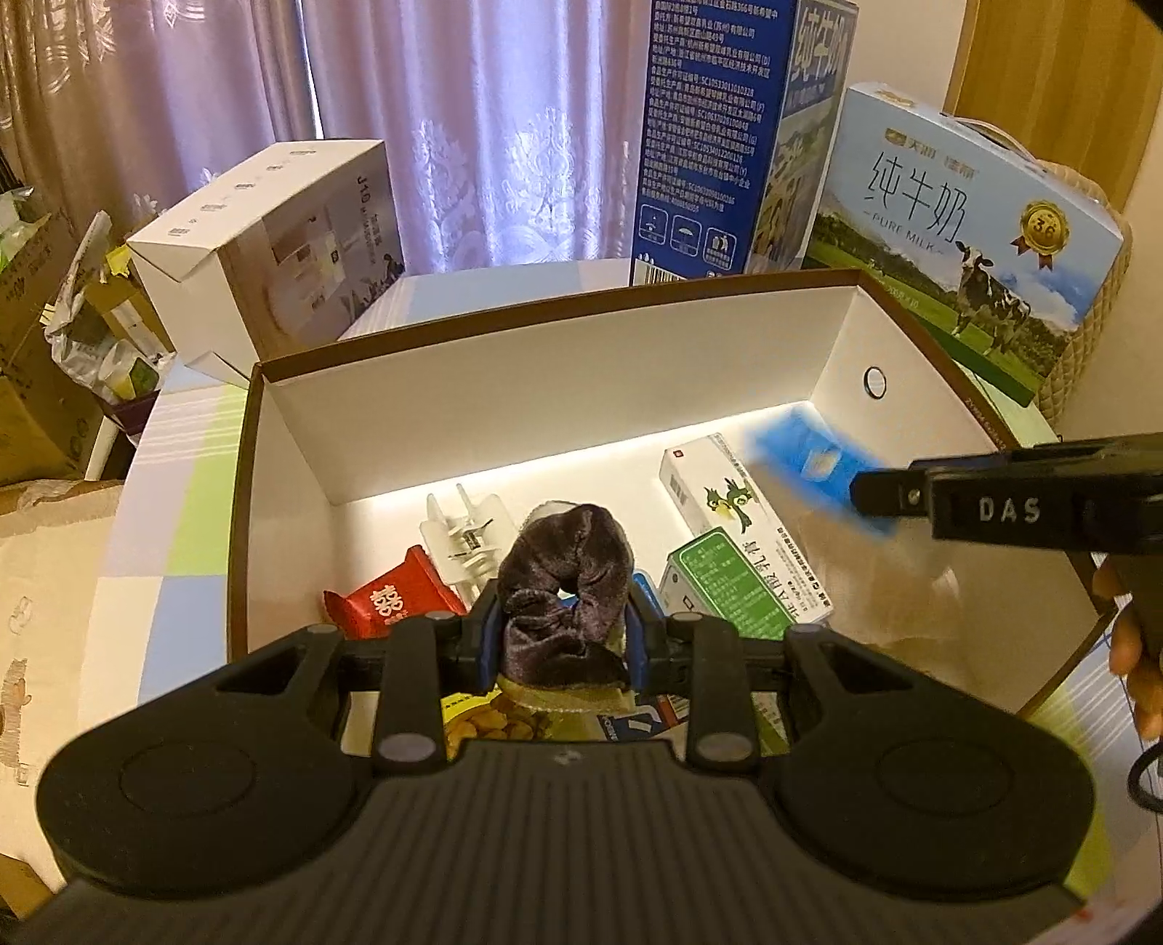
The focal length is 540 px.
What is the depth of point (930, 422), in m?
0.259
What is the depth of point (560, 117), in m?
1.089
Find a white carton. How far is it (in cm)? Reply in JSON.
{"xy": [709, 483], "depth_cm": 29.4}
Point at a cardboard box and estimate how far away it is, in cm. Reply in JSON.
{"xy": [268, 260], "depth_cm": 30.4}
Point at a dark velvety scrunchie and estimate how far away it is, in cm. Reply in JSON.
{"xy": [575, 552], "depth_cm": 13.6}
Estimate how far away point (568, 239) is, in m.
1.353
